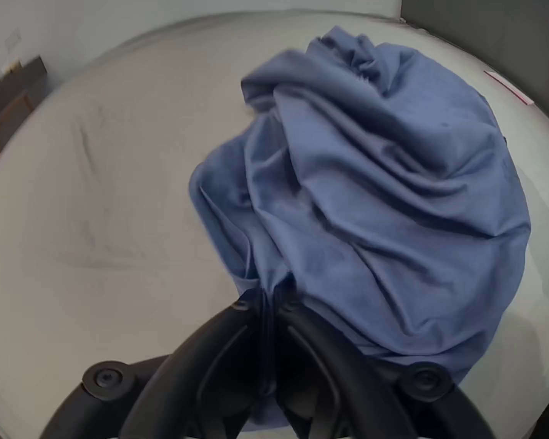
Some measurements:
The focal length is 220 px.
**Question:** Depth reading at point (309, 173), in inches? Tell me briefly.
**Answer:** Somewhere near 5.3 inches.

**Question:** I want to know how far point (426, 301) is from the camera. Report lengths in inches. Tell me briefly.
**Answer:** Looks like 4.4 inches.

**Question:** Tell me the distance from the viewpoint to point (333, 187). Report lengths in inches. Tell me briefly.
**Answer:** 5.2 inches, roughly.

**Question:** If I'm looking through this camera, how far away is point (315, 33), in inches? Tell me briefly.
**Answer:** 17.4 inches, roughly.

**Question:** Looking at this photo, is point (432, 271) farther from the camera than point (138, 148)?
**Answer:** No.

